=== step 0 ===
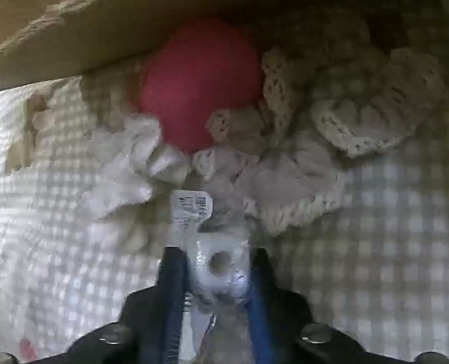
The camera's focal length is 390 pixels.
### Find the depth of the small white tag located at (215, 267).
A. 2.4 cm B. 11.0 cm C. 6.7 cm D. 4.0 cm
B

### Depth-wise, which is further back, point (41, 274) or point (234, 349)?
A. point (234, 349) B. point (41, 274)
B

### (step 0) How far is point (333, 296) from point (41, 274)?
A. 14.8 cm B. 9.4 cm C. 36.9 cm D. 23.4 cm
A

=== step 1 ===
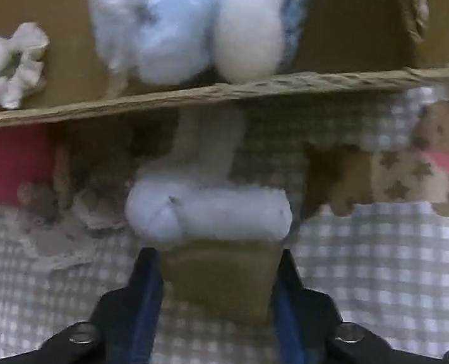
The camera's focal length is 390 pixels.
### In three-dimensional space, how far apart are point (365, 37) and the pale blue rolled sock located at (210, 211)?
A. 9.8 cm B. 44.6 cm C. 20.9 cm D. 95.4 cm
A

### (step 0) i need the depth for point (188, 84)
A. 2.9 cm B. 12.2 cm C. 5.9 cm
B

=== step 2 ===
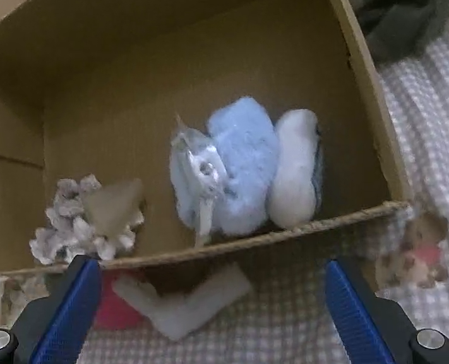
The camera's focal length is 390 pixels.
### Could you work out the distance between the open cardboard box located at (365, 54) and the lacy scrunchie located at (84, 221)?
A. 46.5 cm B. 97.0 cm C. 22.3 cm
C

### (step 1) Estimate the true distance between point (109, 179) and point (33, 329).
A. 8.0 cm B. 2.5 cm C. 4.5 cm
A

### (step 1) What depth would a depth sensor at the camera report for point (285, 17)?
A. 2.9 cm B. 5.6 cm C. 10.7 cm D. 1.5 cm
C

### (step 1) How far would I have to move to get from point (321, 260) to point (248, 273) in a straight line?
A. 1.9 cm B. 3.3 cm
B

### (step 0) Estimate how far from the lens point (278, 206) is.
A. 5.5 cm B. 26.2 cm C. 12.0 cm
C

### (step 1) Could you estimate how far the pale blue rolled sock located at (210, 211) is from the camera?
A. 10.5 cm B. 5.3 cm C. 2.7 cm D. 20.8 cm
A

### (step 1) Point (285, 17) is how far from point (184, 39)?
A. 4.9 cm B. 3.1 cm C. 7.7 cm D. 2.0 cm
B

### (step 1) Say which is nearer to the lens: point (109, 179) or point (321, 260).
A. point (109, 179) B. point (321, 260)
B

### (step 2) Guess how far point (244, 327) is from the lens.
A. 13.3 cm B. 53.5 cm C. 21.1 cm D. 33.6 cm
C

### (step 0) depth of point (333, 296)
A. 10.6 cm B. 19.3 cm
A

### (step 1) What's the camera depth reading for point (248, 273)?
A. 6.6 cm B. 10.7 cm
B

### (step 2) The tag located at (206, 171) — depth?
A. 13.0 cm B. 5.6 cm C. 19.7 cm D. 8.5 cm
C

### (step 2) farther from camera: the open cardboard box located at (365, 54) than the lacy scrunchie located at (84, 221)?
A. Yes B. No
B

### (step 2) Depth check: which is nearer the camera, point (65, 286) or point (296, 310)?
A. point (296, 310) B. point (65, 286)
B

